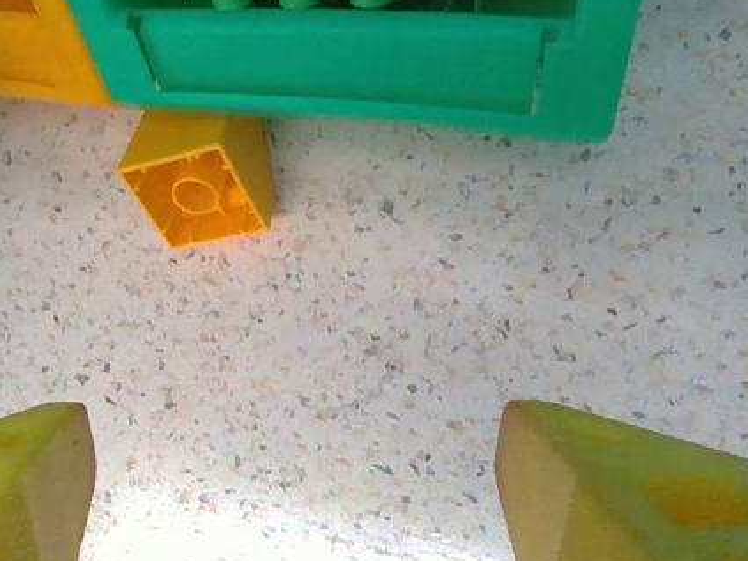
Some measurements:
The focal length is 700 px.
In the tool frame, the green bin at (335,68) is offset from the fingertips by 1.0 centimetres to the right, 2.6 centimetres up and 8.1 centimetres forward.
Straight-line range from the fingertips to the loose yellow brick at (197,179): 9.9 centimetres.
